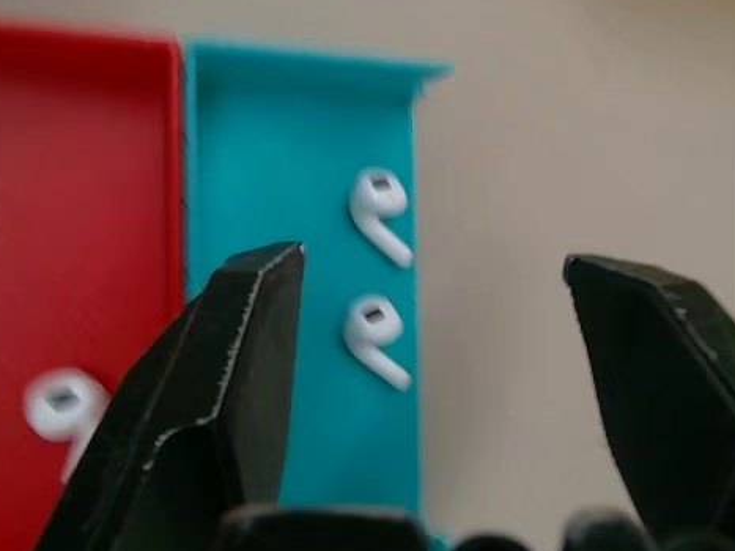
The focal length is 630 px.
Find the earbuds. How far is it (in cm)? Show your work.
Pixel: (376, 214)
Opposite edges: (375, 170), (382, 254)
Apparent span = sqrt((382 - 375)^2 + (254 - 170)^2) = 84 px
Real span ≈ 2.1 cm
Depth = focal length * real span / apparent span = 630 * 2.1 / 84 = 15.8 cm
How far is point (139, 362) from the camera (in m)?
0.07
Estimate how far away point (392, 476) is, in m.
0.15
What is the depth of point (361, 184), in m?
0.15
